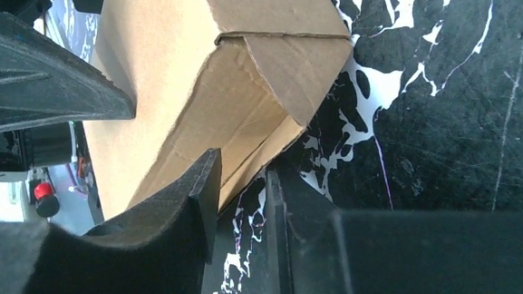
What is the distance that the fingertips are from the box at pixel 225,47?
Approximately 53 mm
